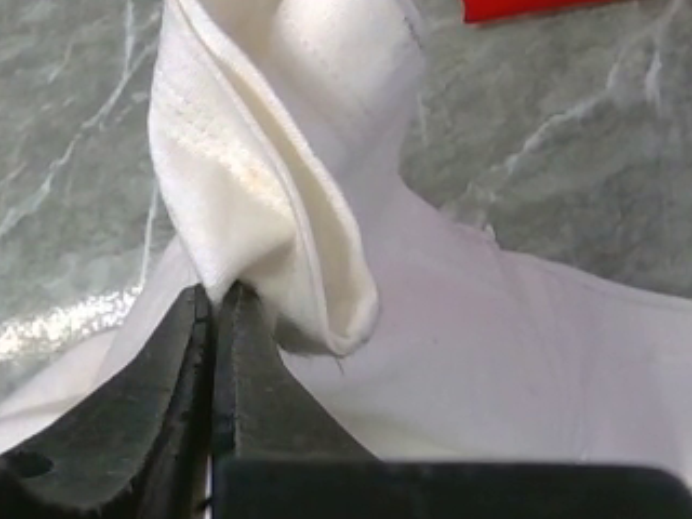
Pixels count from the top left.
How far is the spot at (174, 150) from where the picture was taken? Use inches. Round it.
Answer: about 6 inches
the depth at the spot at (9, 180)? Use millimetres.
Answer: about 410 millimetres
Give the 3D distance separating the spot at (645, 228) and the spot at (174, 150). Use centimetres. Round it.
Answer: about 26 centimetres
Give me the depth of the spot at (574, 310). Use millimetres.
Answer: about 353 millimetres
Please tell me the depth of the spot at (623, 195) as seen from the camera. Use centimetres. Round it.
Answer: about 36 centimetres
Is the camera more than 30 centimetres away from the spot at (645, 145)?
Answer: yes
